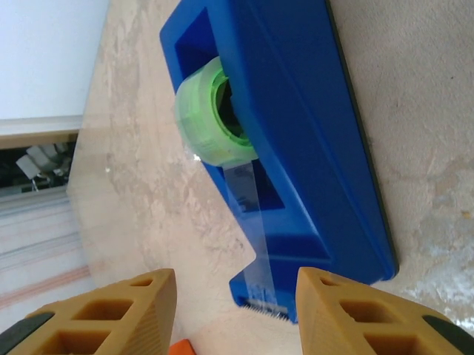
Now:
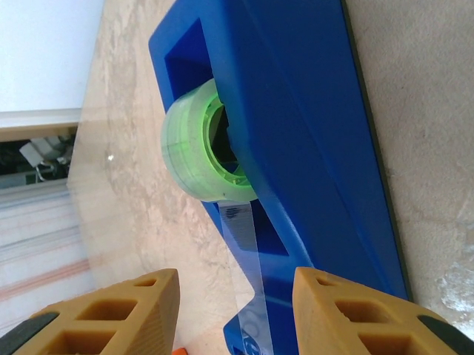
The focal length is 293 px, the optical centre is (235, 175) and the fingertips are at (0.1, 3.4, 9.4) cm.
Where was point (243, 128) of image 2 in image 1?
[244, 94]
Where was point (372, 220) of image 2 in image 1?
[356, 179]
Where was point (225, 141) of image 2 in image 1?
[229, 109]
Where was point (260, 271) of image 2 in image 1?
[262, 229]
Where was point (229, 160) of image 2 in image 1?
[233, 125]
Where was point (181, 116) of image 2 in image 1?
[192, 88]
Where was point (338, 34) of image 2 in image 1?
[321, 22]
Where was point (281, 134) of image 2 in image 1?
[276, 101]
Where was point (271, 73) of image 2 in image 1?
[266, 50]
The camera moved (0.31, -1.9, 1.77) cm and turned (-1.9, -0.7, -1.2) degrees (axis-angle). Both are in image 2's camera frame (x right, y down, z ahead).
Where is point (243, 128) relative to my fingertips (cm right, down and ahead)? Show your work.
Match in image 1: (244, 94)
Lens distortion: small
Corrected for the turn = (244, 94) rotated by (1.9, 0.7, 1.2) degrees = (250, 84)
Shift in y = 84 - 128 = -44 px
Pixels from centre = 84 - 175 = -91 px
Depth = (focal length * move down - pixels from centre * move ahead) / shift = (293 * (-1.9) - (-91) * 1.77) / (-44) = (-556.7 - (-161.07)) / (-44) = -395.63 / (-44) = 9.0 cm
Right of the camera = (x - centre x) * depth / focal length = (243 - 235) * 9.0 / 293 = 0.2 cm
Down from the camera = (y - centre y) * depth / focal length = (128 - 175) * 9.0 / 293 = -1.4 cm
Offset = (right, down, depth) - fingertips = (0.2, -1.4, 9.0) - (0.1, 3.4, 9.4) = (0.1, -4.8, -0.4) cm
Between the fingers? no
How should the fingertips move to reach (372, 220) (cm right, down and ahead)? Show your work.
Match in image 1: (356, 179)
Lens distortion: small
Corrected for the turn = (356, 179) rotated by (1.9, 0.7, 1.2) degrees = (360, 172)
Shift in y = 172 - 220 = -48 px
Pixels from centre = 172 - 175 = -3 px
Depth = (focal length * move down - pixels from centre * move ahead) / shift = (293 * (-1.9) - (-3) * 1.77) / (-48) = (-556.7 - (-5.31)) / (-48) = -551.39 / (-48) = 11.5 cm
Right of the camera = (x - centre x) * depth / focal length = (372 - 235) * 11.5 / 293 = 5.4 cm
Down from the camera = (y - centre y) * depth / focal length = (220 - 175) * 11.5 / 293 = 1.8 cm
Offset = (right, down, depth) - fingertips = (5.4, 1.8, 11.5) - (0.1, 3.4, 9.4) = (5.3, -1.6, 2.1) cm
Between the fingers? no
